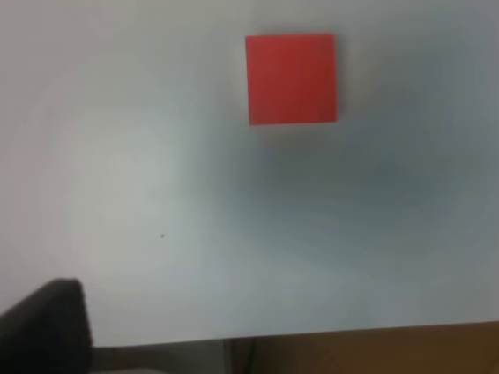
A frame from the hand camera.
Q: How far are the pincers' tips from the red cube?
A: 136 millimeters.
